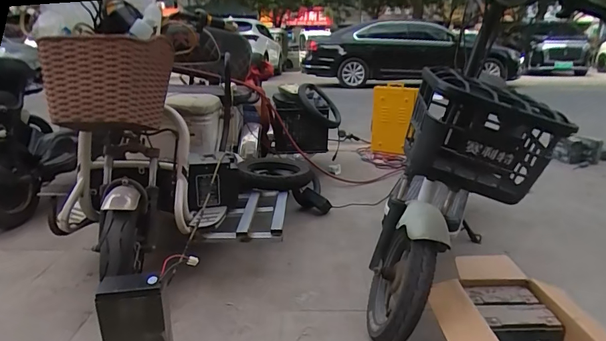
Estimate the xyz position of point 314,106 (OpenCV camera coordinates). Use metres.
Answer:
(0.067, -0.385, 2.363)

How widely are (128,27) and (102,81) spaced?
16.2 centimetres

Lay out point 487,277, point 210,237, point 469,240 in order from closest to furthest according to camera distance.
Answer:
point 487,277 → point 210,237 → point 469,240

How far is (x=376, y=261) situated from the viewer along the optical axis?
1.099m

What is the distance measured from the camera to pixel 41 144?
198.7 centimetres

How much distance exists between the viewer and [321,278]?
139.9 cm

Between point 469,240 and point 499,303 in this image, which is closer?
point 499,303

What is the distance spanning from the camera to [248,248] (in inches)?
61.91

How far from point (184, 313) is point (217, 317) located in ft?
0.358

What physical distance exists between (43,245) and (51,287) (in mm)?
268

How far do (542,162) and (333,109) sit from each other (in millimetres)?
1672

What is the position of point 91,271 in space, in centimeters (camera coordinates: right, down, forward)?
(-79.2, 37.8, 147.2)

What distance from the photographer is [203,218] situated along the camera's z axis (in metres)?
1.429

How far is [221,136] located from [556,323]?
135.7 centimetres

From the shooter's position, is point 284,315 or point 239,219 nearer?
point 284,315

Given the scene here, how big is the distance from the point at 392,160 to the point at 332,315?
1.820 m

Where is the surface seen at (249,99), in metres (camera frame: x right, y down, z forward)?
(-0.309, -0.410, 2.276)

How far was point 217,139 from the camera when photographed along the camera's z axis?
1.705 metres

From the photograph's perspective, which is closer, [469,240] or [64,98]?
[64,98]

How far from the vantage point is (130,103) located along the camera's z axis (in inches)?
41.31

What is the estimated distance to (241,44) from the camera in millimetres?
2367

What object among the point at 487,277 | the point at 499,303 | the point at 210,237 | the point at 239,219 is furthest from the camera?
the point at 239,219

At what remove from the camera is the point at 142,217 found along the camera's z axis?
1.256 m
